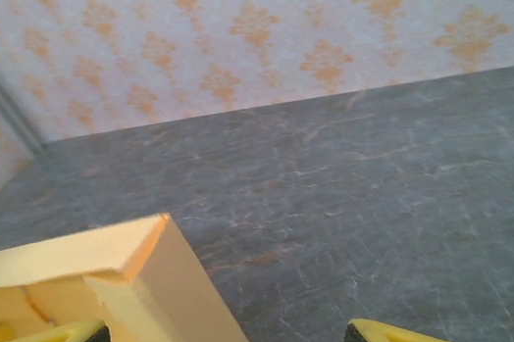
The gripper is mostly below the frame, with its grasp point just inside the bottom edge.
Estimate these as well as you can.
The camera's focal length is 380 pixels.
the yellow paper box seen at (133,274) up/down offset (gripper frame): down: 2.2 cm
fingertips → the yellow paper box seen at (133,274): 6.7 cm
